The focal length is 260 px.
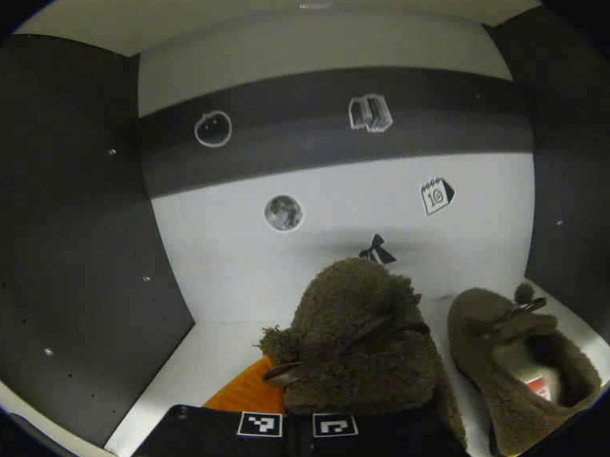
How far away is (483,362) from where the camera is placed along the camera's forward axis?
0.380ft

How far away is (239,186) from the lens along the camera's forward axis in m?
0.232

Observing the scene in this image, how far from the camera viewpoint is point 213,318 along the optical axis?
0.287m

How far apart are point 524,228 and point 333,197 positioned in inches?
9.97

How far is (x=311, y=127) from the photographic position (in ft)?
0.702

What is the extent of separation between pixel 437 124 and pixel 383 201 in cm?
10.6

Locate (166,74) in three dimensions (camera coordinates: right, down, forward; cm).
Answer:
(-15.2, -19.3, 19.9)

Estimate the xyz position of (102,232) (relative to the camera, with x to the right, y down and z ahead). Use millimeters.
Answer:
(-183, 3, 177)

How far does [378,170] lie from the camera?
22.3cm

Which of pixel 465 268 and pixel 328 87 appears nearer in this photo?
pixel 328 87

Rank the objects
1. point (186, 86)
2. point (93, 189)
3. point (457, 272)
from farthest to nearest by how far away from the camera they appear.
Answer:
1. point (457, 272)
2. point (186, 86)
3. point (93, 189)

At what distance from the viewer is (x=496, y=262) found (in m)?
0.245

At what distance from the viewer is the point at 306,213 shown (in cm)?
23.7

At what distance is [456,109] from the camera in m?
0.199

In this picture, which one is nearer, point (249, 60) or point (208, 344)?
point (249, 60)

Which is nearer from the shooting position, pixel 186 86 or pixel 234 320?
pixel 186 86

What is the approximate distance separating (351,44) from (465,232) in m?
0.252

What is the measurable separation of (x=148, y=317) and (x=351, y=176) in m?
0.263

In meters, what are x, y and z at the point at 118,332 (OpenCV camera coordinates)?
(-0.170, 0.106, 0.166)

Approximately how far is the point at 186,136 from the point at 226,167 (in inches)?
2.39

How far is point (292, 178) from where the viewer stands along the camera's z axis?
22.9 cm

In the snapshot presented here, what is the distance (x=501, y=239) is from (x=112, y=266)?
41.6cm

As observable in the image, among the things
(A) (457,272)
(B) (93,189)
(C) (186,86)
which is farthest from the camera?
(A) (457,272)
